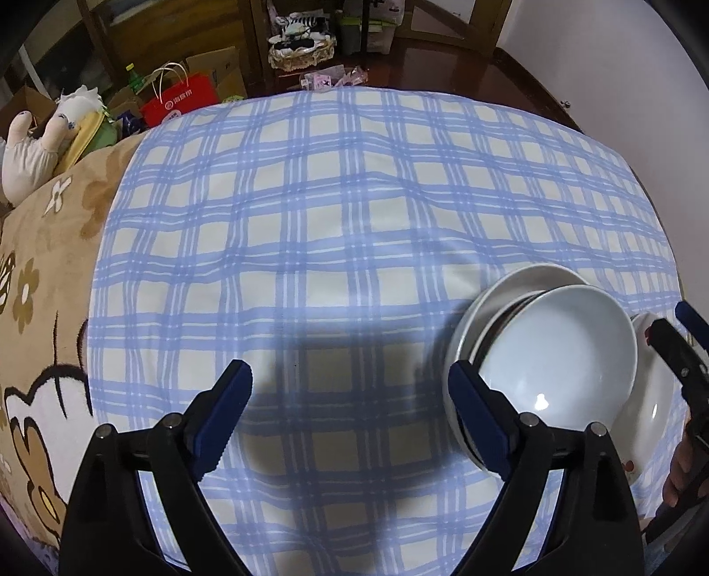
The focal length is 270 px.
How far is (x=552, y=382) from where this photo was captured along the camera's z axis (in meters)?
0.130

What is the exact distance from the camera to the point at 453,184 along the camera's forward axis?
0.224 metres

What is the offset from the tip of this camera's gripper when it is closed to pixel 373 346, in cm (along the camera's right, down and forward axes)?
(1.5, 0.3, 4.5)

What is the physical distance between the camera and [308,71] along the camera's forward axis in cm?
78.6

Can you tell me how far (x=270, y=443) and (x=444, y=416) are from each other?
118 millimetres

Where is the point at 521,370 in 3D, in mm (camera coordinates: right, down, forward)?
(101, 49, 133)

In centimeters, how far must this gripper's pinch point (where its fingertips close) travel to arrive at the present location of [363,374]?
4.5

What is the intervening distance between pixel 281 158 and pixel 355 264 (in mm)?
127

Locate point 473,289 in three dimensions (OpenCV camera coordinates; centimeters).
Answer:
(8.8, 0.1, 18.2)

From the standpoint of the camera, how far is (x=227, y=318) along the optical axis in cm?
18.0

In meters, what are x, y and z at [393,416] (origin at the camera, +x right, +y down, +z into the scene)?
(0.028, 0.083, 0.162)

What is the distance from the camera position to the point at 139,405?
0.492ft

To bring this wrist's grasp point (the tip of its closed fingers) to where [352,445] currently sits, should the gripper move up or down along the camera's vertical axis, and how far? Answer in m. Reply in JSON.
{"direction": "down", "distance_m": 0.067}

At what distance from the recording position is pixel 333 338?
6.96 inches

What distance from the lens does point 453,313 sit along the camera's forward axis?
18.0 cm

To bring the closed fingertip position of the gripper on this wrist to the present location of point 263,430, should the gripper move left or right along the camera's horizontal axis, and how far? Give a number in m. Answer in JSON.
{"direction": "left", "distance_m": 0.057}

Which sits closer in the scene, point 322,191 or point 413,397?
point 413,397

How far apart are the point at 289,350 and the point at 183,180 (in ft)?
0.675

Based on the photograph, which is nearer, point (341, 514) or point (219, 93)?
point (341, 514)

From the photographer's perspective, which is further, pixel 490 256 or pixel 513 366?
pixel 490 256

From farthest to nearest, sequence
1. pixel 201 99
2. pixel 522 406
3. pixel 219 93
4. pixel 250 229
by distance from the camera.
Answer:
pixel 219 93
pixel 201 99
pixel 250 229
pixel 522 406

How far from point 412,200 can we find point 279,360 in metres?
0.156

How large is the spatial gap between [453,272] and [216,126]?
29.0 centimetres

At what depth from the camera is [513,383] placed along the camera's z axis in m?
0.132

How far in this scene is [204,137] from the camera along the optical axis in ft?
0.779

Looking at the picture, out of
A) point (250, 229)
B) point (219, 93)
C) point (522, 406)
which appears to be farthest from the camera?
point (219, 93)

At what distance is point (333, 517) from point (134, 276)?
0.808 ft
